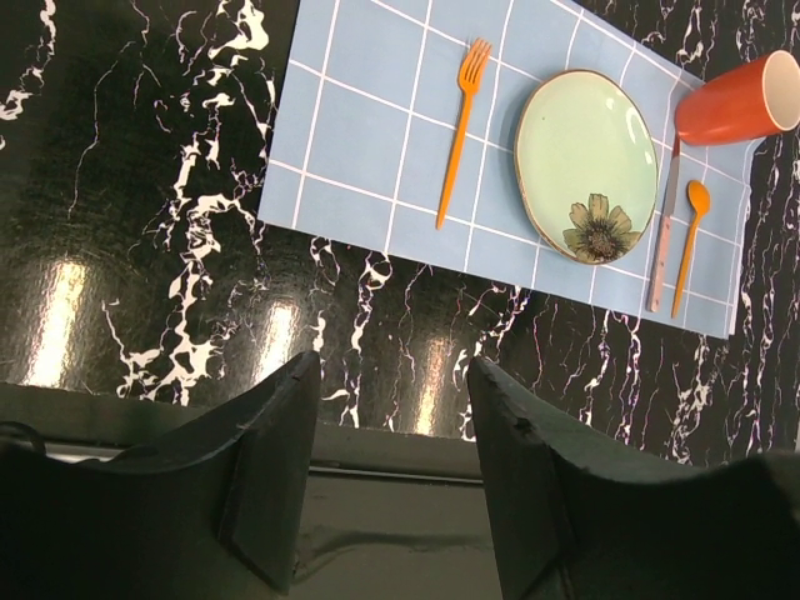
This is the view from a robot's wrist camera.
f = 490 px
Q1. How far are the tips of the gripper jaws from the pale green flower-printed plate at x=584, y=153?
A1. approx. 45 cm

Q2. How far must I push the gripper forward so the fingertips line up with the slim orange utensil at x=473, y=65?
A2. approx. 39 cm

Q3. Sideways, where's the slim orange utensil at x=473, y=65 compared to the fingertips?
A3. right by 7 cm

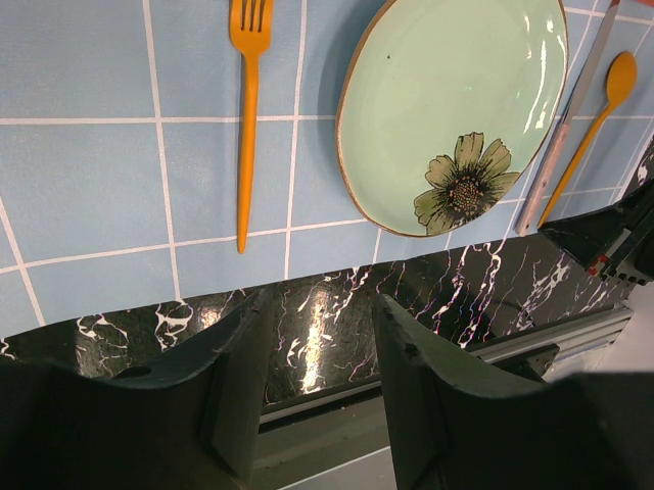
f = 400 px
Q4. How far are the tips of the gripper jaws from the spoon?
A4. approx. 39 cm

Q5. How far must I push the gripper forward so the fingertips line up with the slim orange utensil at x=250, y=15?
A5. approx. 15 cm

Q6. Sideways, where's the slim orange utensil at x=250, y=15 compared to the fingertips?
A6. left by 4 cm

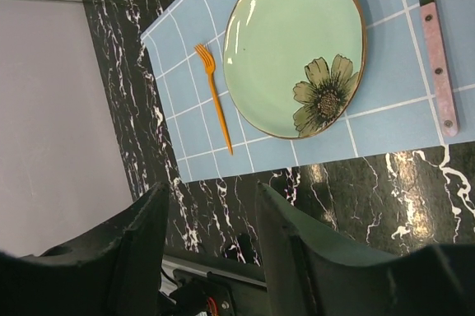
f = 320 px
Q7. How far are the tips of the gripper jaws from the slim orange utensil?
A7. approx. 38 cm

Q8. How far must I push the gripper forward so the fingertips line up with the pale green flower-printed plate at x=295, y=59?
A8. approx. 24 cm

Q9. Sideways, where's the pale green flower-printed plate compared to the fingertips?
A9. right by 10 cm

